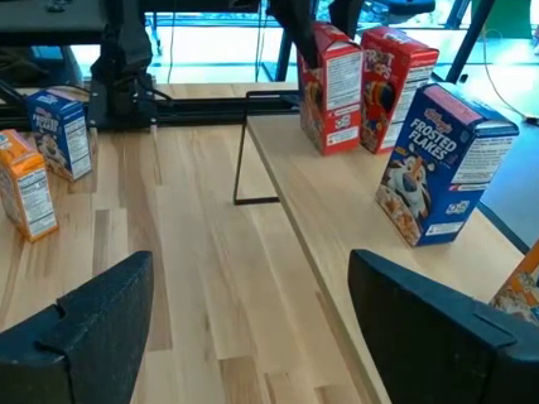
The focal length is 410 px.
(1) Which is at a greater distance from the camera, the orange box near 17,162 or the blue cereal box near 457,134?
[a] the orange box
[b] the blue cereal box
Solution: [a]
(2) How wide must the gripper open to fit around the blue cereal box near 457,134?
[a] 3.7 centimetres
[b] 7.9 centimetres
[c] 17.1 centimetres
[d] 1.7 centimetres
Solution: [b]
(3) How long is the blue cereal box near 457,134 please?
[a] 8.4 centimetres
[b] 12.6 centimetres
[c] 18.7 centimetres
[d] 5.7 centimetres
Solution: [b]
